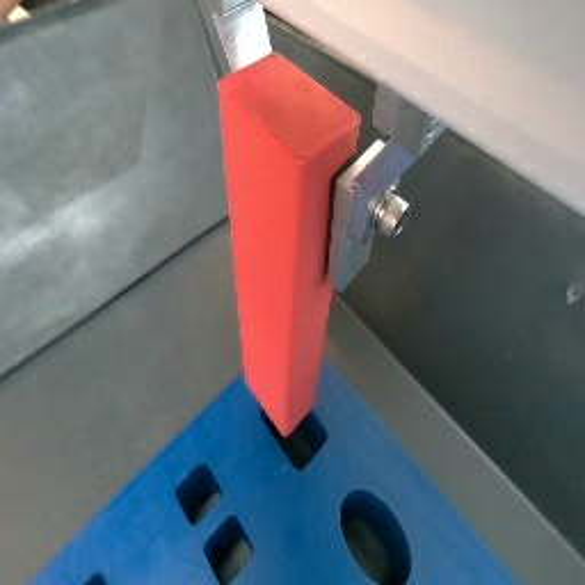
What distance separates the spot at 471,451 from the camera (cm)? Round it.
About 28 cm.

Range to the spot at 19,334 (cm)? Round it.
About 33 cm.

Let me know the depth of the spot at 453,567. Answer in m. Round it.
About 0.20 m.

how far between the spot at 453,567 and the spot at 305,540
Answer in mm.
About 84 mm.

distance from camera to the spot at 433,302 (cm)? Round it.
About 28 cm.

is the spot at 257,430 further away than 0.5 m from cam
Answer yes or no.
No.

